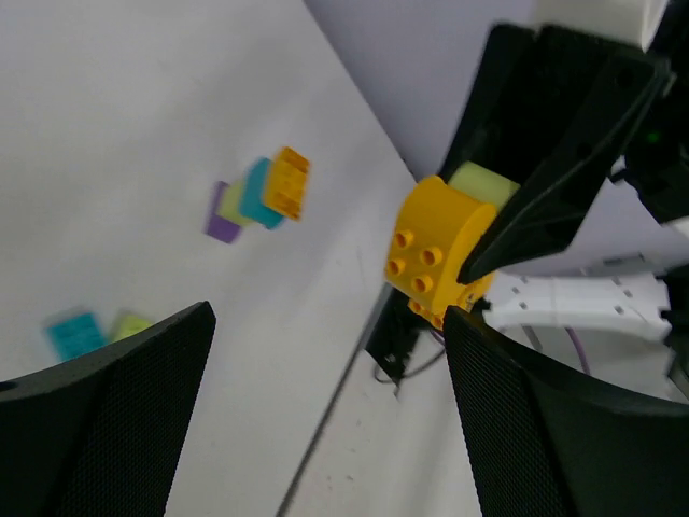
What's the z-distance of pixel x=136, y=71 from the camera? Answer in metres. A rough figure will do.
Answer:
about 0.41 metres
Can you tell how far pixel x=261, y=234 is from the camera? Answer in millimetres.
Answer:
about 486 millimetres
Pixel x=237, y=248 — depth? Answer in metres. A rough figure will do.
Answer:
about 0.46 metres
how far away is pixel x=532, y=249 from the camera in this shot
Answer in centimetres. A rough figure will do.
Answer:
about 22 centimetres
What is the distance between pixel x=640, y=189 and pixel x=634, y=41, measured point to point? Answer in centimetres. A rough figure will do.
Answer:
about 14 centimetres
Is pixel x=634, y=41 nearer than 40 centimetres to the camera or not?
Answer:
yes
